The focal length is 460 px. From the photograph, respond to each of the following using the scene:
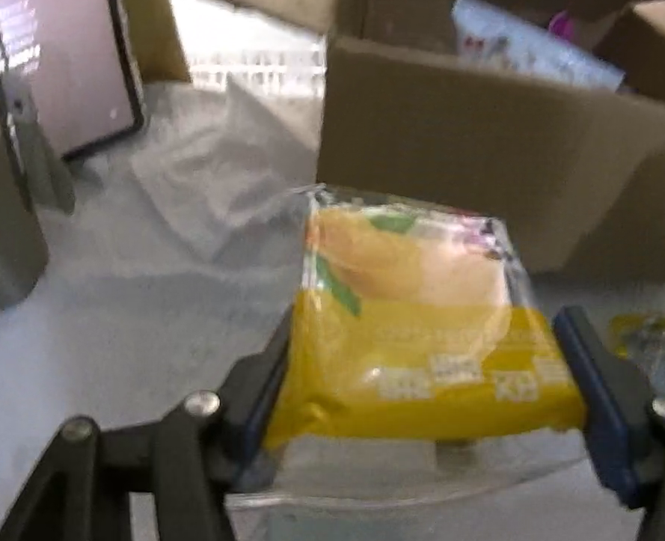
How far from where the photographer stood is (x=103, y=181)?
0.998 feet

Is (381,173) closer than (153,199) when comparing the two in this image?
Yes

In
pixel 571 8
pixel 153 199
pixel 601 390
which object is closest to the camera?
pixel 601 390

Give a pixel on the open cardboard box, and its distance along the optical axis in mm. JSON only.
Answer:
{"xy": [511, 159], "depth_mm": 207}

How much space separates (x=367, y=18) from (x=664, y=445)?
41.1 centimetres

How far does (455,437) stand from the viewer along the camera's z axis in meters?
0.084

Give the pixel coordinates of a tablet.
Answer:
[25, 47]

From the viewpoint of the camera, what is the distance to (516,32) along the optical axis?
22.6 centimetres

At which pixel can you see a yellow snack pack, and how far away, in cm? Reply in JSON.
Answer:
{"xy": [421, 309], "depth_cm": 10.3}

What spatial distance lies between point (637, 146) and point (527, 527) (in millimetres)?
205

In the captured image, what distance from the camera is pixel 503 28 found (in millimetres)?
226

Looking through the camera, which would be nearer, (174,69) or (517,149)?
(517,149)

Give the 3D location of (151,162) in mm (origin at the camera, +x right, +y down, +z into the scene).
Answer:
(-137, -74, 316)

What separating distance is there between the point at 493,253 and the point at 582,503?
161 millimetres

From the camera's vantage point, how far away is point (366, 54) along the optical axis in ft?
0.614

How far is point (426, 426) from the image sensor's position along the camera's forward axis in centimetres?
8.3

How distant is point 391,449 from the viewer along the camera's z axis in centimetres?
8.5

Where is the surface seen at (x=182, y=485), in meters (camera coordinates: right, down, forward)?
(-0.025, 0.035, 0.066)

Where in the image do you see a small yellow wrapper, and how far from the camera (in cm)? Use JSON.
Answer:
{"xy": [653, 331], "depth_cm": 22.3}

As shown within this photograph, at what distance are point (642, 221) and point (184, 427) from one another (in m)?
0.255

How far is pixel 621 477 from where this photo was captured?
0.209 feet
